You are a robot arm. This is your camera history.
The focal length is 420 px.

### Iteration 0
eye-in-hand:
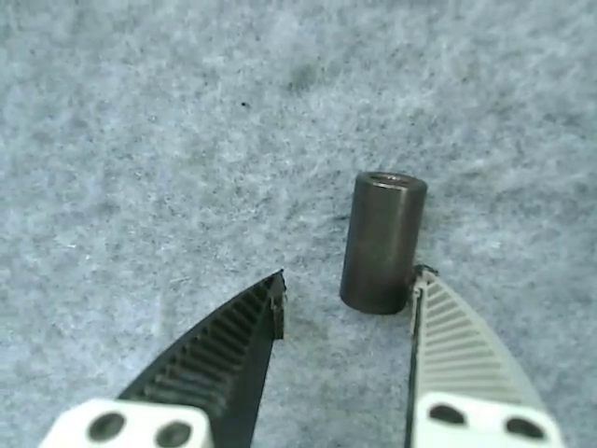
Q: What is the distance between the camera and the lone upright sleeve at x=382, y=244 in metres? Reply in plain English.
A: 0.124 metres or so.
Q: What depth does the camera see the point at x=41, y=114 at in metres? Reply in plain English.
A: Its depth is about 0.147 metres.
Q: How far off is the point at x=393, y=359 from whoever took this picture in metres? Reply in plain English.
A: I'd estimate 0.155 metres.

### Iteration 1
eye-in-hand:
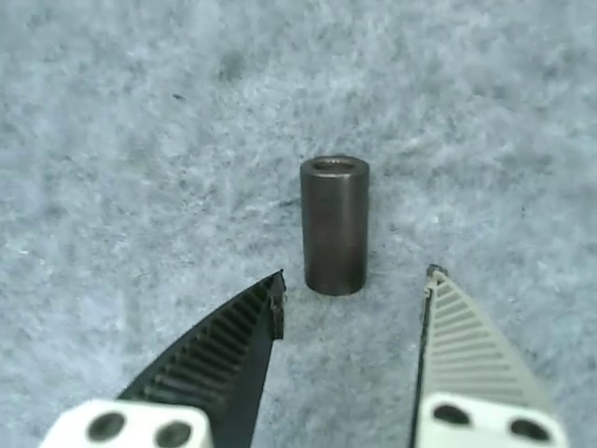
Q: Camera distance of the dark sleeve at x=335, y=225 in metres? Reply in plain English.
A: I'd estimate 0.107 metres.
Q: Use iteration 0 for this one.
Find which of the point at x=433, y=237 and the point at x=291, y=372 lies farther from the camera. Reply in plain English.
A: That would be the point at x=291, y=372.

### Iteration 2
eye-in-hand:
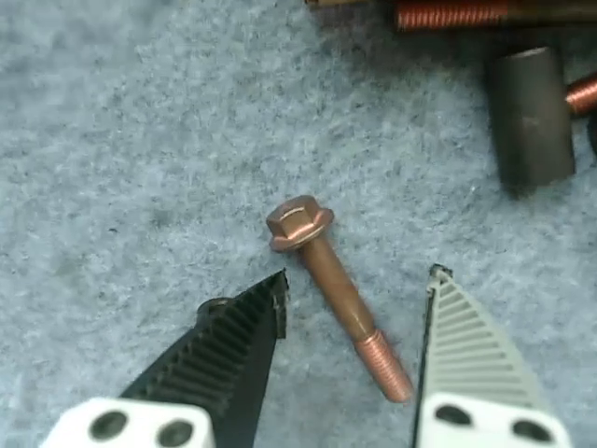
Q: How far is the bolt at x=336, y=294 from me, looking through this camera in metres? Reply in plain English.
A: It's 0.127 metres away.
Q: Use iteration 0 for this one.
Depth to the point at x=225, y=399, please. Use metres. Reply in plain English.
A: Approximately 0.085 metres.
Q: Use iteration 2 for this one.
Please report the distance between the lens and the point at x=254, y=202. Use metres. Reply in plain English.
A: Its depth is about 0.128 metres.
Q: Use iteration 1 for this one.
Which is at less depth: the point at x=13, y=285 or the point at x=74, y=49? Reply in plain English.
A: The point at x=74, y=49 is closer.
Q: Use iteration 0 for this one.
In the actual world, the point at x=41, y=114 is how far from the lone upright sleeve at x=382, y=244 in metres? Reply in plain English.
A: Close to 0.125 metres.
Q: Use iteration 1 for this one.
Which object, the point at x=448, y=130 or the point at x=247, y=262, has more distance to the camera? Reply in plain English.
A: My answer is the point at x=247, y=262.
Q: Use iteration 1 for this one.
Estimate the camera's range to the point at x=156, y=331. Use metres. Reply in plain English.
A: Maybe 0.141 metres.
